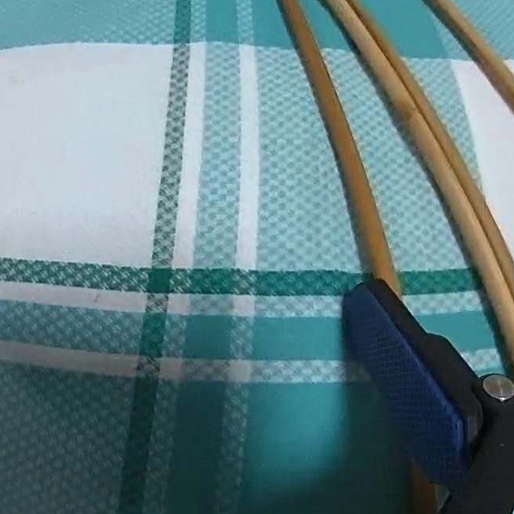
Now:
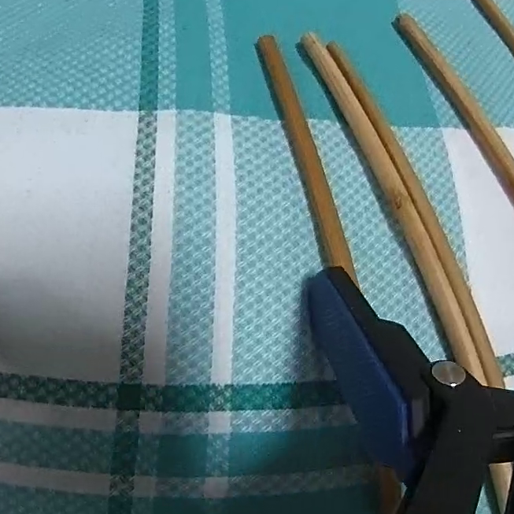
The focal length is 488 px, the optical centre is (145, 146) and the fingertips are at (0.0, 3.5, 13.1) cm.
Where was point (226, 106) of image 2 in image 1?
[250, 39]
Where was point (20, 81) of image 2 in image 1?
[70, 25]
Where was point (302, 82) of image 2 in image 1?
[318, 19]
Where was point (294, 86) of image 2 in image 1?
[309, 22]
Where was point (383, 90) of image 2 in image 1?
[393, 27]
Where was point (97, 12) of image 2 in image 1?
out of view
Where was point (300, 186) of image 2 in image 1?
[315, 100]
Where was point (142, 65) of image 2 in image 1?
[176, 9]
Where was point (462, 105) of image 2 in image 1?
[469, 41]
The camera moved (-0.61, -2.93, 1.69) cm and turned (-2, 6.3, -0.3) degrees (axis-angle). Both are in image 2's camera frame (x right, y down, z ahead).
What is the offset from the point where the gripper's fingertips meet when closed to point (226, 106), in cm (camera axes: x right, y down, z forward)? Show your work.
In image 1: (250, 39)
Lens distortion: small
Corrected for the turn = (250, 39) rotated by (2, -6.3, 0.3) degrees = (196, 23)
Parallax in y = 23 - 106 = -83 px
Pixels from centre = 23 - 146 = -123 px
Depth = (focal length * move down - pixels from centre * move ahead) / parallax = (488 * (-2.93) - (-123) * 1.69) / (-83) = (-1429.84 - (-207.87)) / (-83) = -1221.97 / (-83) = 14.7 cm
Right of the camera = (x - centre x) * depth / focal length = (226 - 145) * 14.7 / 488 = 2.4 cm
Down from the camera = (y - centre y) * depth / focal length = (106 - 146) * 14.7 / 488 = -1.2 cm
From the fingertips = (right, down, depth) - fingertips = (2.4, -1.2, 14.7) - (0.0, 3.5, 13.1) = (2.4, -4.7, 1.6) cm
Would closing now pinch that exact spot? no
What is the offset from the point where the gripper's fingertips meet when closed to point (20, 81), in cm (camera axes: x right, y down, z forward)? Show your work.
In image 1: (70, 25)
Lens distortion: small
Corrected for the turn = (70, 25) rotated by (2, -6.3, 0.3) degrees = (14, 3)
Parallax in y = 3 - 81 = -78 px
Pixels from centre = 3 - 146 = -143 px
Depth = (focal length * move down - pixels from centre * move ahead) / parallax = (488 * (-2.93) - (-143) * 1.69) / (-78) = (-1429.84 - (-241.67)) / (-78) = -1188.17 / (-78) = 15.2 cm
Right of the camera: about -4.1 cm
Down from the camera: about -2.1 cm
From the fingertips = (right, down, depth) - fingertips = (-4.1, -2.1, 15.2) - (0.0, 3.5, 13.1) = (-4.1, -5.6, 2.1) cm
Would closing now pinch that exact spot? no
